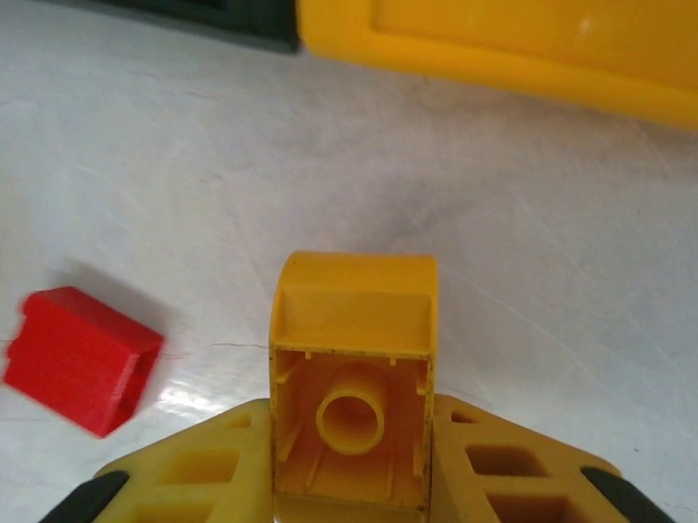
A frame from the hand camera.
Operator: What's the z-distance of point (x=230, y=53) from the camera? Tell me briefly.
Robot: About 12.6 centimeters.
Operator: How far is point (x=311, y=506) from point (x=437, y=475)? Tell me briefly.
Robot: Somewhere around 2.7 centimeters.
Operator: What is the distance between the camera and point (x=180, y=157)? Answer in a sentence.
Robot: Its depth is about 13.2 centimeters.
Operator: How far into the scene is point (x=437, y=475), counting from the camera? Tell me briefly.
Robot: Close to 6.1 centimeters.
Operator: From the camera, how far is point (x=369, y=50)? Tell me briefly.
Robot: Estimated at 8.9 centimeters.
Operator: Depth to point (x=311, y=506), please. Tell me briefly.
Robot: Depth: 7.5 centimeters.
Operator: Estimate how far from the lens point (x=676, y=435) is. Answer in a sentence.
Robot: It's about 11.8 centimeters away.
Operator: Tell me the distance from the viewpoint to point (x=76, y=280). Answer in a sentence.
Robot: The camera is 14.1 centimeters from point (x=76, y=280).
